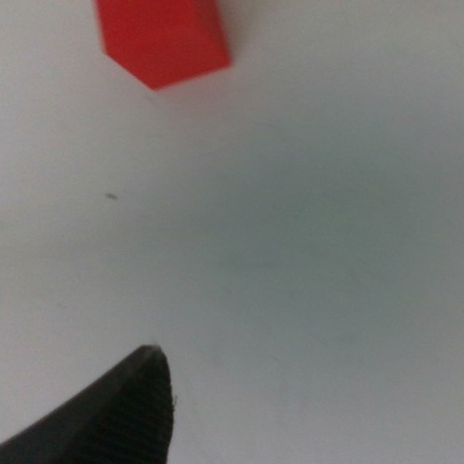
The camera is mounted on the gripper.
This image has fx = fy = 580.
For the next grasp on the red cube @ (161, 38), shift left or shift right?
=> left
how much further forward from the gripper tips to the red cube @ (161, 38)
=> about 20.5 centimeters
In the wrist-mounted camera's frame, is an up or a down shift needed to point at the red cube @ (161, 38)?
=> up
